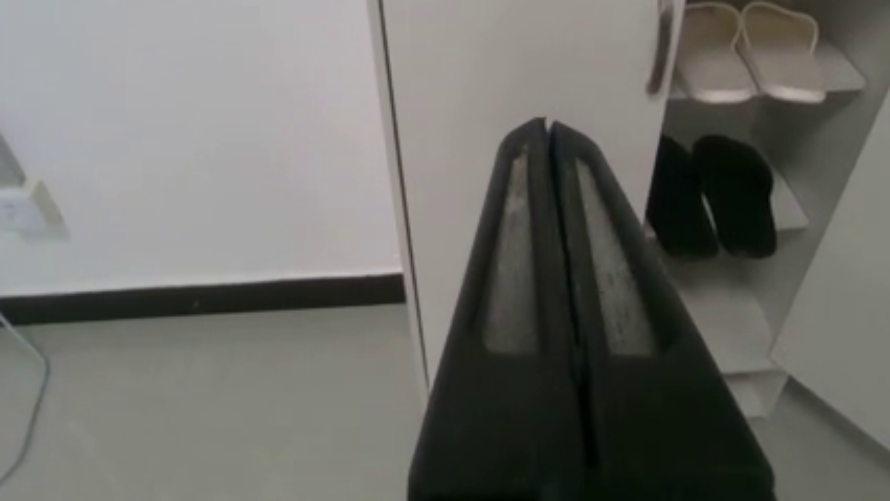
Give your best guess for how wide the black slipper at x=729, y=162 is. Reply in plain English.
=> Roughly 0.097 m.
Straight-line distance, the black slipper at x=729, y=162 to the door handle at x=664, y=1? Reply in plain English.
=> roughly 0.463 m
